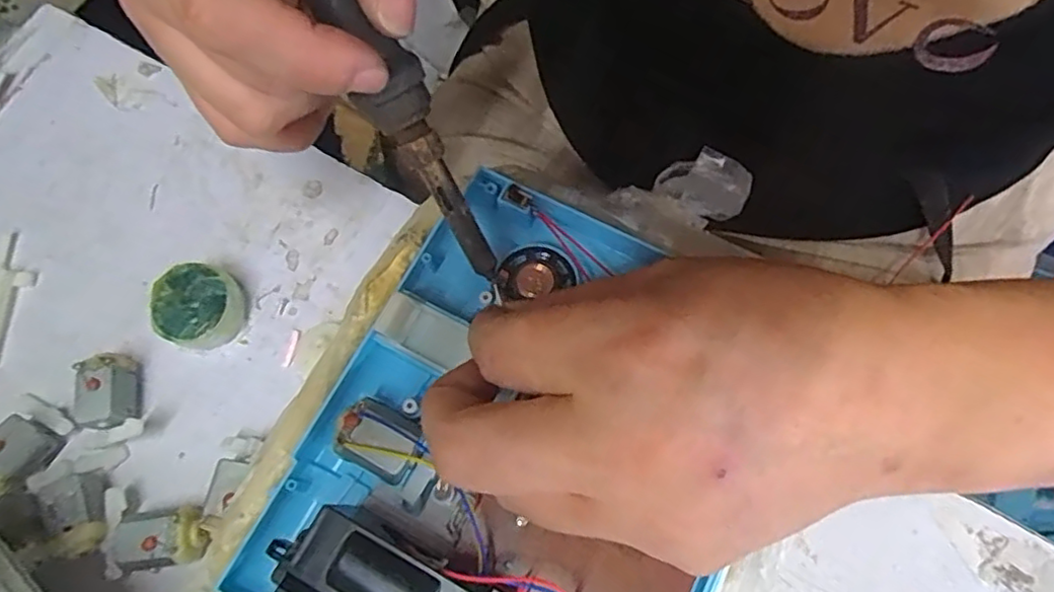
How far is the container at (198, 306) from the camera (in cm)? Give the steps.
Opposite edges: (148, 306), (248, 306)
Actual size ≈ 4.0 cm
Apparent size = 248 − 148 = 100 px
Focal length ≈ 640 px
Depth = focal length × actual size ÷ apparent size = 640 × 4.0 ÷ 100 = 25.6 cm
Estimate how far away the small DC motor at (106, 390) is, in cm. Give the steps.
Opposite edges: (106, 353), (106, 429)
Actual size ≈ 2.9 cm
Apparent size = 429 − 353 = 76 px
Depth = focal length × actual size ÷ apparent size = 640 × 2.9 ÷ 76 = 24.4 cm
